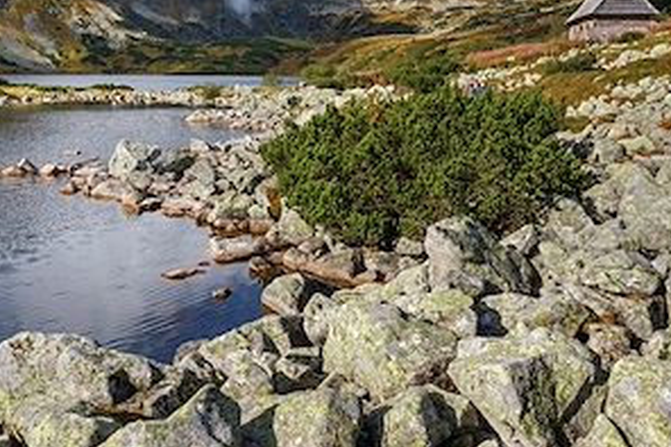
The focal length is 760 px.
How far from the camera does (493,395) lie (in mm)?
15183

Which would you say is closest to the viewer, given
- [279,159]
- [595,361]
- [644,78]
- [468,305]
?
[595,361]

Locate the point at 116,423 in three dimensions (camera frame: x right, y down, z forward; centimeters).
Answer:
(-433, 389, 1557)

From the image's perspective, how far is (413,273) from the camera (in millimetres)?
26338

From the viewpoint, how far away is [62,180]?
6018 centimetres

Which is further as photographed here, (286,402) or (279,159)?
(279,159)

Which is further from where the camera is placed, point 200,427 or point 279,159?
point 279,159

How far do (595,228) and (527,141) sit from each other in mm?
7160

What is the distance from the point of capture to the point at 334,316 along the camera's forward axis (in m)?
19.7

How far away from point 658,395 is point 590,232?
1652 cm

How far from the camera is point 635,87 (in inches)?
2371

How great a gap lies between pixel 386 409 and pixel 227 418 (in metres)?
3.19

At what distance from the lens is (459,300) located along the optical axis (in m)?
20.5

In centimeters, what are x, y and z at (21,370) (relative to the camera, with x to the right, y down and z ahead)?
(-727, 335, 1803)

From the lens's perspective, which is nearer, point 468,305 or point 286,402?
point 286,402

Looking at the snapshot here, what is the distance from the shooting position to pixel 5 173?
61.4 meters

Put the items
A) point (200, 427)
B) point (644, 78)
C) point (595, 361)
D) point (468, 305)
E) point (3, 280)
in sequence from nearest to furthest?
point (200, 427) → point (595, 361) → point (468, 305) → point (3, 280) → point (644, 78)

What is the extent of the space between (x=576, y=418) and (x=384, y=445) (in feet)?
12.6

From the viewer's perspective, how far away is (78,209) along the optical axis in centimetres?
4992

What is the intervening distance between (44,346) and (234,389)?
184 inches

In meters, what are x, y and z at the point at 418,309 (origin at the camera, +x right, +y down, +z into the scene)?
(2.17, 2.21, 20.50)

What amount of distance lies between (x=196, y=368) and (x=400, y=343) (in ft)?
16.8

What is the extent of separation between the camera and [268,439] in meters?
14.8
